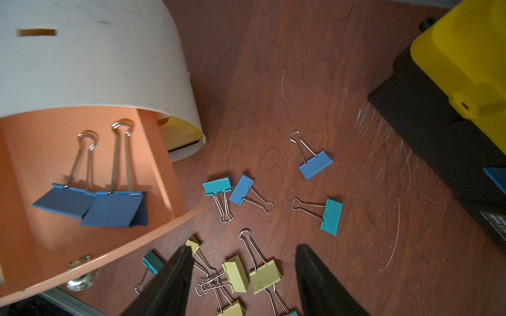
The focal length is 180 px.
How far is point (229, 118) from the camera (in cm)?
34.8
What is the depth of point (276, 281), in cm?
29.5
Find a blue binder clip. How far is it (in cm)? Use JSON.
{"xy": [118, 208], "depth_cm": 16.3}
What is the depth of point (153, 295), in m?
0.06
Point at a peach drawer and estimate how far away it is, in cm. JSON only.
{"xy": [44, 239], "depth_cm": 19.4}
